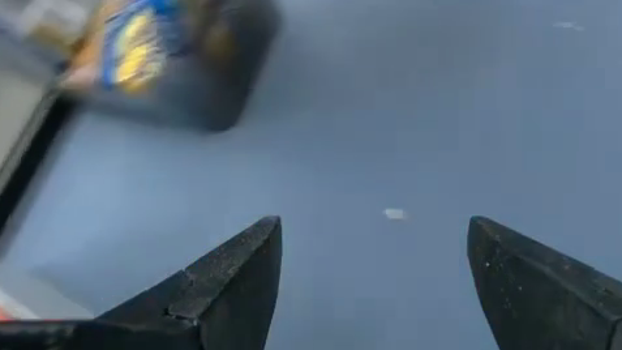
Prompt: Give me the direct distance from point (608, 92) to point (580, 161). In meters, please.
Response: Approximately 0.05 m

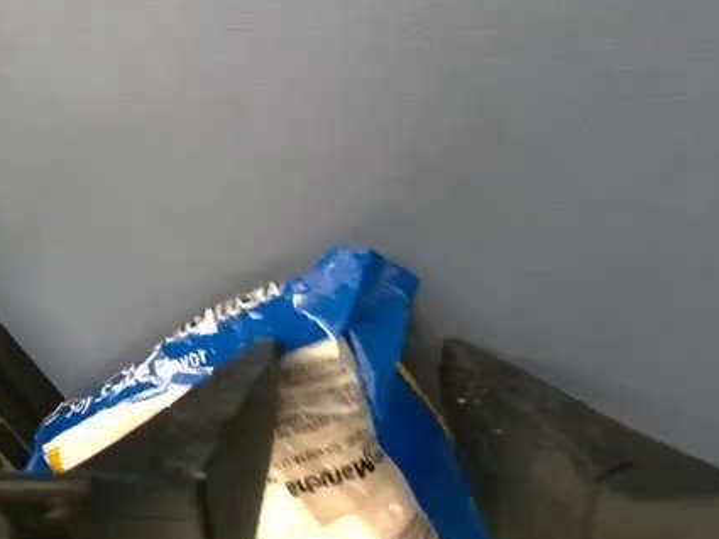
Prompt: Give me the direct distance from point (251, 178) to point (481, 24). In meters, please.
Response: Approximately 0.05 m

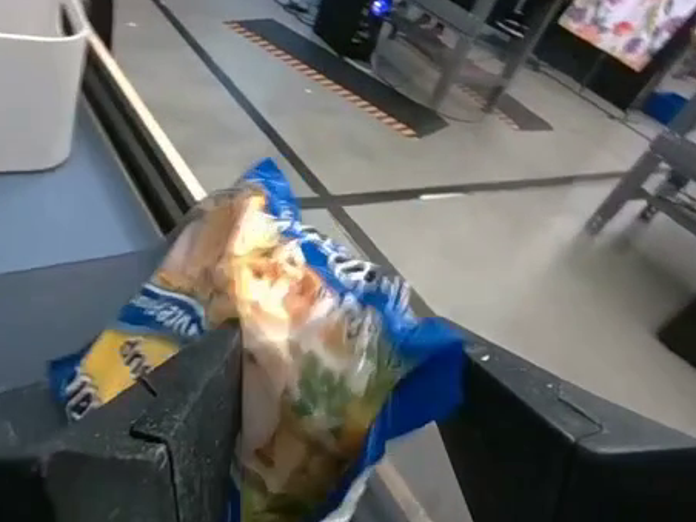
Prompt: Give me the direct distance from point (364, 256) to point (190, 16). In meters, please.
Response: Approximately 2.12 m

